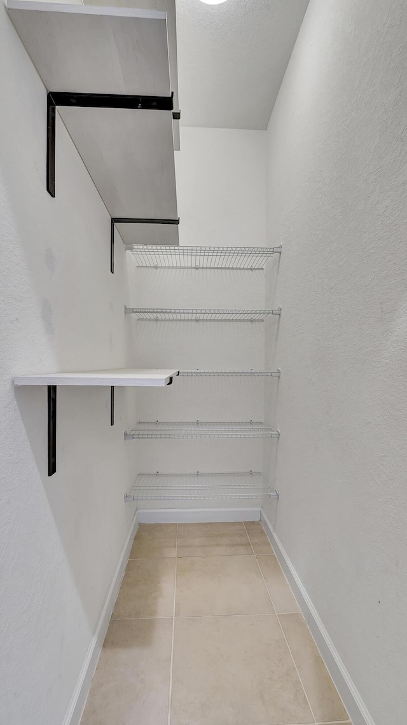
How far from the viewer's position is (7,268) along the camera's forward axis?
2.19 feet

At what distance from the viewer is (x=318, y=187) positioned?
1331 mm

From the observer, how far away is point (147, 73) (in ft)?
2.46

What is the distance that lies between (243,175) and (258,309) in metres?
0.91

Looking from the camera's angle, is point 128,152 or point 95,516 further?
point 95,516

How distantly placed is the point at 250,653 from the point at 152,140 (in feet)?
6.01

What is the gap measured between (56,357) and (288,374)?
1191 mm

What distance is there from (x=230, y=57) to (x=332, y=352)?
5.48ft

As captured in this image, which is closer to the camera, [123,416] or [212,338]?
[123,416]

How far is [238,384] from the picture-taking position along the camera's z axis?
7.41 feet

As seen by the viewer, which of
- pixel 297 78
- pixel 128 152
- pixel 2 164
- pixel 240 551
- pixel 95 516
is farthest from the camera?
pixel 240 551

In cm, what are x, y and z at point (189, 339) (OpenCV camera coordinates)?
(-9, -15, 222)

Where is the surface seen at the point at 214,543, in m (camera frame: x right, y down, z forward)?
(0.07, 1.11, 2.00)

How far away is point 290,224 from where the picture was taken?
1.70 meters

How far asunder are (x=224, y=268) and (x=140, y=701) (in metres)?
2.12

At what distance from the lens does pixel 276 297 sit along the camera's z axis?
195 cm

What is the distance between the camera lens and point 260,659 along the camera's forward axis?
125 cm

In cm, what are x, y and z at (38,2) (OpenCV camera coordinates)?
(-31, -68, 61)

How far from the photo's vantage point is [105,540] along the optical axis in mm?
1391

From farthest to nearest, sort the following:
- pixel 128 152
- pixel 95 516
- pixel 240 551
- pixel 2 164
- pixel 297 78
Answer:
pixel 240 551 > pixel 297 78 > pixel 95 516 > pixel 128 152 > pixel 2 164

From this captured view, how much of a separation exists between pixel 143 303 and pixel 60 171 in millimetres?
1300

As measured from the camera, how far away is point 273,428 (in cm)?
200

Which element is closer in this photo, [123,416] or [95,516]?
[95,516]
